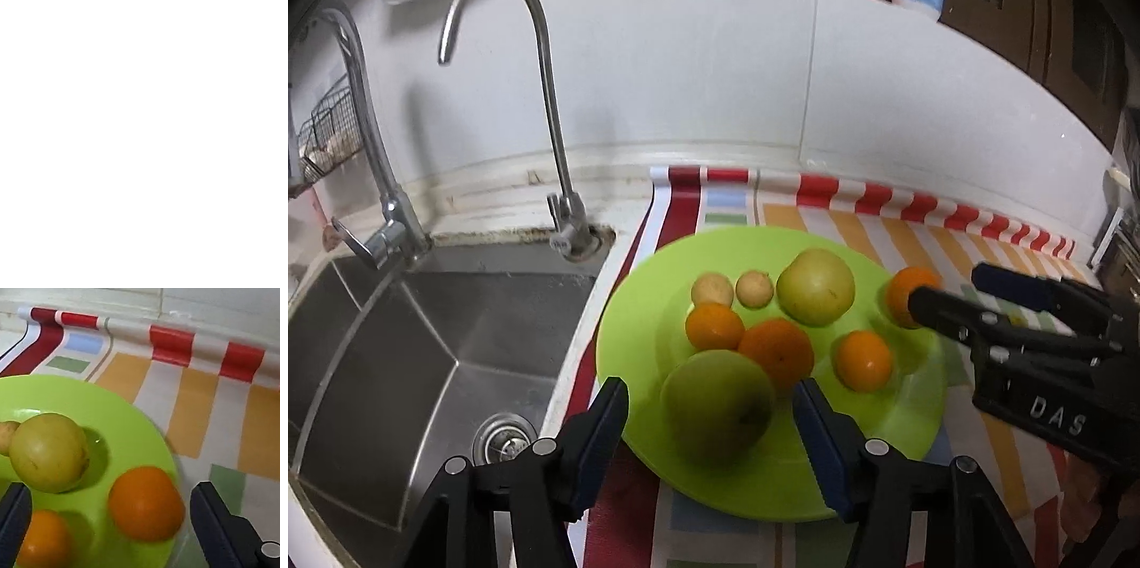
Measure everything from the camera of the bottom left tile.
Question: Not the length, the width: how wide is the orange at pixel [146, 503], in m? Just the number.
Answer: 0.038

Question: Seen from the camera, which is farther off, the yellow-green pear at pixel [49, 452] or the lime green plate at pixel [86, 404]?
Answer: lime green plate

